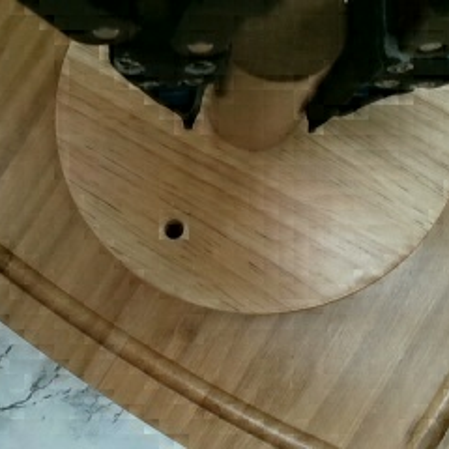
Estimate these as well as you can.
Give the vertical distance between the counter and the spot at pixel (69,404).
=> Roughly 0.0 inches
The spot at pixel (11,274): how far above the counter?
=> Roughly 0.7 inches
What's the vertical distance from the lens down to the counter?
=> Roughly 9.6 inches
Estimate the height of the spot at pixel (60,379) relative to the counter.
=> Roughly 0.0 inches
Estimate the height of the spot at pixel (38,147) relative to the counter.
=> Roughly 0.7 inches
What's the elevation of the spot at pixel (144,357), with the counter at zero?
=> Roughly 0.6 inches
